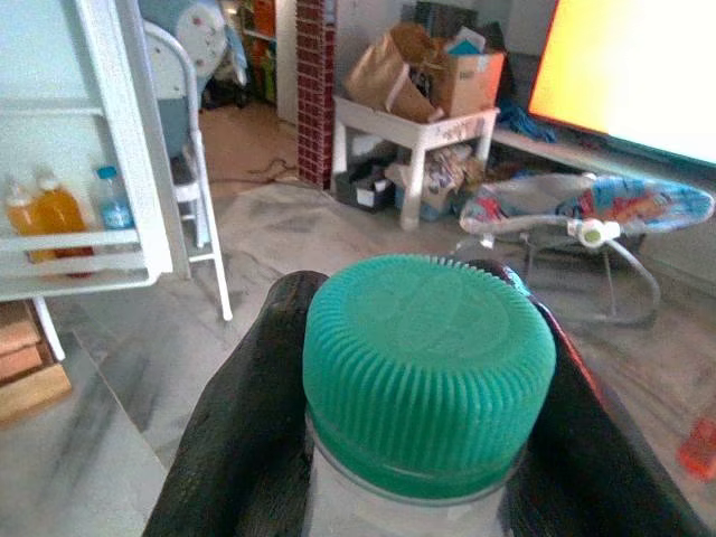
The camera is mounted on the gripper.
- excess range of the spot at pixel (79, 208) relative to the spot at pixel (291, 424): 809 millimeters.
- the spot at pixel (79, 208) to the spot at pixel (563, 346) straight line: 988 millimeters.
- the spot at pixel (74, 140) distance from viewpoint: 810 millimeters.
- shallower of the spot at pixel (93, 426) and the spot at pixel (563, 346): The spot at pixel (563, 346).
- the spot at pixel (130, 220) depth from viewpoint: 843 millimeters.
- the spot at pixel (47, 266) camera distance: 849 millimeters.
